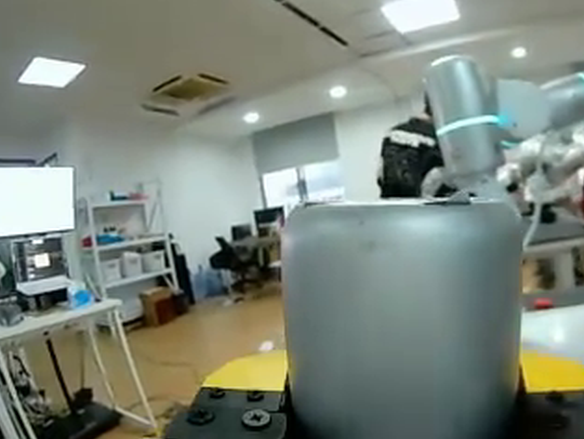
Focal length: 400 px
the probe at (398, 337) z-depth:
65 millimetres.
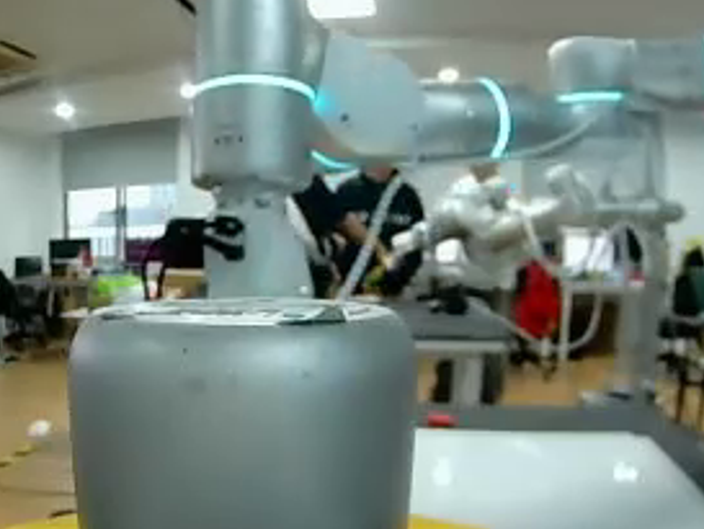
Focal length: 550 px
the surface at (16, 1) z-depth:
2618 millimetres.
